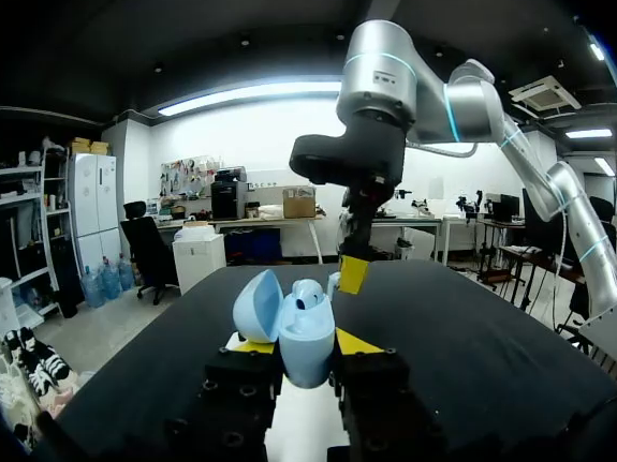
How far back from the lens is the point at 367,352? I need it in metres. 0.084 metres.
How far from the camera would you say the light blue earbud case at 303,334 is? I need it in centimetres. 8.7 centimetres.
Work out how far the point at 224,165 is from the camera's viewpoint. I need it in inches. 119.9 inches.
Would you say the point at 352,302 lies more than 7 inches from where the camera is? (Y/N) Y.
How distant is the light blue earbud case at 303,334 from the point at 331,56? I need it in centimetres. 306.1 centimetres.
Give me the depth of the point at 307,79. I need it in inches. 93.5 inches.
